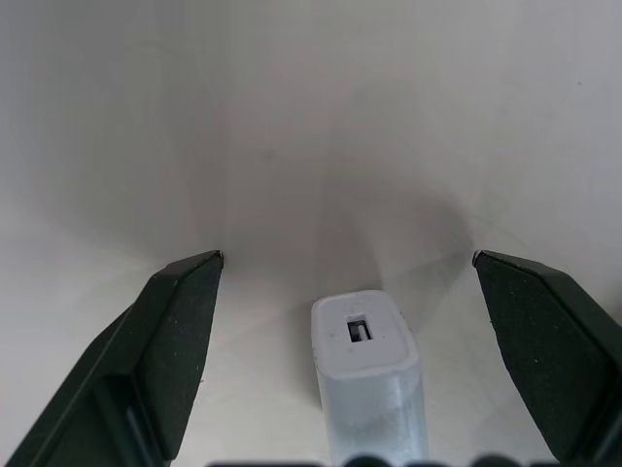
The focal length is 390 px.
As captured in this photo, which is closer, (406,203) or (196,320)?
(196,320)

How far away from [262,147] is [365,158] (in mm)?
27

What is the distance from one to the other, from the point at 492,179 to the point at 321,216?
48 millimetres

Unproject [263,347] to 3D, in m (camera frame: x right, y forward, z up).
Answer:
(-0.015, 0.117, -0.035)

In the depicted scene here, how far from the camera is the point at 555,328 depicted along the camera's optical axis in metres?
0.070

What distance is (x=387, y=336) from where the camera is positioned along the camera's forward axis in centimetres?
9.5

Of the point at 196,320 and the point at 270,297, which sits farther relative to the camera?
the point at 270,297

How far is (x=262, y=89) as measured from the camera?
9.4cm

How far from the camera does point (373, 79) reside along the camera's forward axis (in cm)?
9.5

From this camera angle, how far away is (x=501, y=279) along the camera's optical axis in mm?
90

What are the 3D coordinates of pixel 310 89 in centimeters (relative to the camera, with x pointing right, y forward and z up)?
(0.0, 9.5, 3.6)

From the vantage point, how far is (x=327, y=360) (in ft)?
0.300

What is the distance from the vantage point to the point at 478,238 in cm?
10.9

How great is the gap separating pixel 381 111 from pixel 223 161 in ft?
0.140

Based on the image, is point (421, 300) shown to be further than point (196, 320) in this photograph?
Yes

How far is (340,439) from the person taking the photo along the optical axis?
0.301 feet

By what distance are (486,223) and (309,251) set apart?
0.050 meters

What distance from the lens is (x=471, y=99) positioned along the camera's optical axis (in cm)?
9.8

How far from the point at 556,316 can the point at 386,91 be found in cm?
6.3

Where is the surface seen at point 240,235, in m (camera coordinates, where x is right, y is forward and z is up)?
(-0.019, 0.106, 0.000)

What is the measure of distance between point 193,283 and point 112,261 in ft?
0.132
